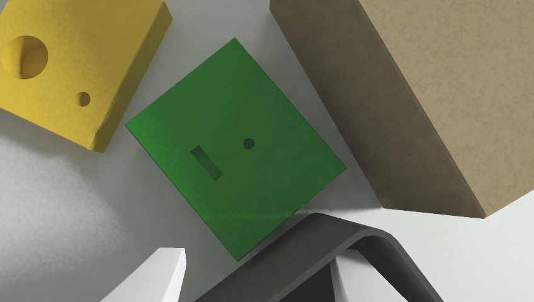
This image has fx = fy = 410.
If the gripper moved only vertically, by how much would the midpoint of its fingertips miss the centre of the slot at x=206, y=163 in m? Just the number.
0.036

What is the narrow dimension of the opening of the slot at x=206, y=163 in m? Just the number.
0.004

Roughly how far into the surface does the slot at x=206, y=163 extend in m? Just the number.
0.003

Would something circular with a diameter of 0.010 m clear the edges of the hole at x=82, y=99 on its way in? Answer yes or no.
No.

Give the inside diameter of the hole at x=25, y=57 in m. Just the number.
0.020

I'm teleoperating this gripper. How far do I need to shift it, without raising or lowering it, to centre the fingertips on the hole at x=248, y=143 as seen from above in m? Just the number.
0.038

